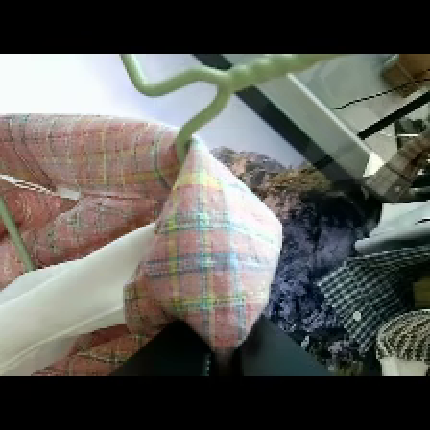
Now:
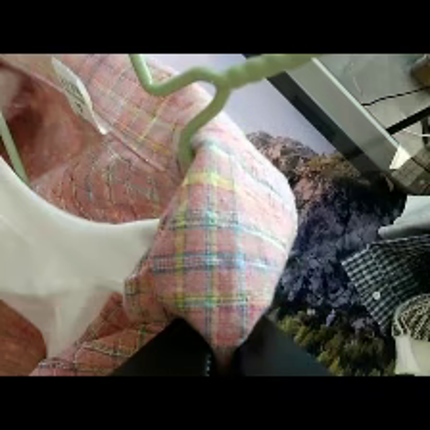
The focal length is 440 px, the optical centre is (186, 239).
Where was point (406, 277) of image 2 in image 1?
[386, 294]
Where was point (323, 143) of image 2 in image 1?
[291, 154]
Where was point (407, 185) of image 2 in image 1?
[383, 193]
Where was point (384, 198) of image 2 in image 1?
[357, 210]
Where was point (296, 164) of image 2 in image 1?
[261, 180]
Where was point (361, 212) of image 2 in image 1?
[332, 227]
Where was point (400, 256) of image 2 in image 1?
[379, 271]
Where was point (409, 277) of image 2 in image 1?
[390, 293]
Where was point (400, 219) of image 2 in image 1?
[377, 231]
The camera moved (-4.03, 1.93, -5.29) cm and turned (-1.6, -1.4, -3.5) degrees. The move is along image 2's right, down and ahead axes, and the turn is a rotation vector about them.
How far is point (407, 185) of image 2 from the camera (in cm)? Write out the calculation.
In image 1: (383, 193)
Lens distortion: small
Without the rotation = (383, 193) rotated by (1.6, 1.4, 3.5) degrees = (400, 193)
Parallax in y = 193 − 185 = 8 px, too small to triangulate
Depth by eye ≈ 73.6 cm
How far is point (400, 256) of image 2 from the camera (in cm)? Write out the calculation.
In image 1: (379, 271)
Lens distortion: small
Without the rotation = (379, 271) rotated by (1.6, 1.4, 3.5) degrees = (390, 271)
Parallax in y = 271 − 256 = 15 px
Pixels from centre = 271 − 239 = 32 px
Depth = (focal length × move down − pixels from centre × move ahead) / parallax = (440 × 1.93 − 32 × (-5.29)) / 15 = (849.2 − (-169.28)) / 15 = 1018.48 / 15 = 67.9 cm
